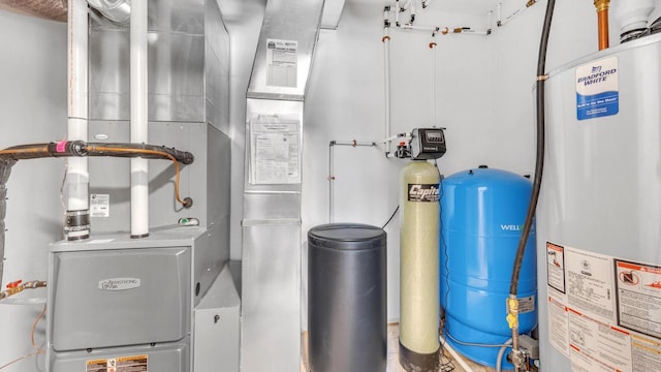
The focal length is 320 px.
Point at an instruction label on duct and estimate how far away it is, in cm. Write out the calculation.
Position in the image: (275, 150)
Edge pixels: (274, 116), (275, 183)
Span in pixels = √((275 − 274)² + (183 − 116)²) = 67 px
Physical span ≈ 33.0 cm
Depth = focal length × physical span ÷ span in pixels = 320 × 33.0 ÷ 67 = 157.6 cm
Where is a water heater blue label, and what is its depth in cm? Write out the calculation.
Position in the image: (597, 89)
Edge pixels: (591, 118), (603, 59)
Span in pixels = √((603 − 591)² + (118 − 59)²) = 60 px
Physical span ≈ 18.8 cm
Depth = focal length × physical span ÷ span in pixels = 320 × 18.8 ÷ 60 = 100.3 cm
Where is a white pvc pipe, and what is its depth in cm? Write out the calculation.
Position in the image: (386, 88)
Edge pixels: (386, 28), (386, 155)
Span in pixels = 155 − 28 = 127 px
Physical span ≈ 82.4 cm
Depth = focal length × physical span ÷ span in pixels = 320 × 82.4 ÷ 127 = 207.6 cm
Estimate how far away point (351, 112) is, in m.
2.078
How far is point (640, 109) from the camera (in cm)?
92.3
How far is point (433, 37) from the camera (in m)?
2.166
